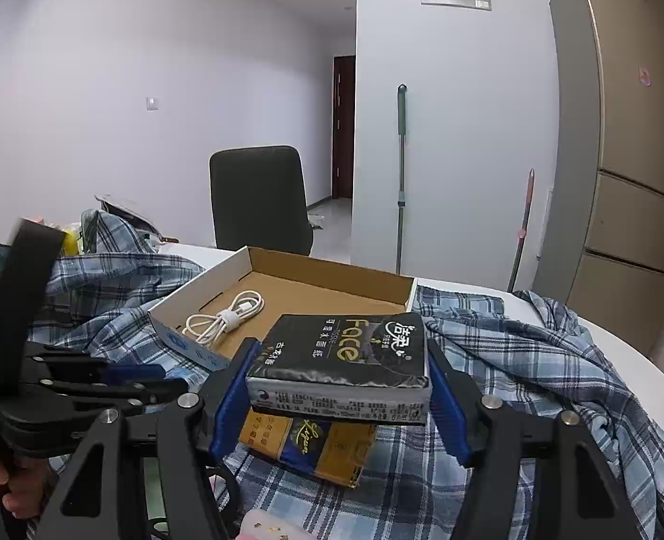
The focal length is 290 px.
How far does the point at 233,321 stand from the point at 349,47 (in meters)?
4.440

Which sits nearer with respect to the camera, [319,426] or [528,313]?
[319,426]

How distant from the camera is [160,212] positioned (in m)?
1.741

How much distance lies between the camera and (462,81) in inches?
39.12

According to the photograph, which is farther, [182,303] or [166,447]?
[182,303]

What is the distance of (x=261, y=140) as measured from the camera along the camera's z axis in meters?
2.602

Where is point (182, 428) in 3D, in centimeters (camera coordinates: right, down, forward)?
(-4.0, 4.2, 6.2)

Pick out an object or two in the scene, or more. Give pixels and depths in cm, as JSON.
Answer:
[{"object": "yellow pack", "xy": [309, 447], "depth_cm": 16.0}, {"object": "black tissue pack", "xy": [342, 355], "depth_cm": 10.2}]

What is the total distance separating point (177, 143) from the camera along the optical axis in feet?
5.652

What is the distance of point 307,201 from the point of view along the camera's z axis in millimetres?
3739

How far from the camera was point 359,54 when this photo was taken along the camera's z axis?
111.5 centimetres

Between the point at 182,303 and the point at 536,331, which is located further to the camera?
the point at 182,303

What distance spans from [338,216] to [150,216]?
231.1cm

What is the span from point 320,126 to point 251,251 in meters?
3.776

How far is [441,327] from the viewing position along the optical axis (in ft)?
1.005

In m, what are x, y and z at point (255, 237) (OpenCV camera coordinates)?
(-0.315, -0.132, 1.163)

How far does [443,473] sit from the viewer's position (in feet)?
0.511

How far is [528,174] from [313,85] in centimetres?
313.6
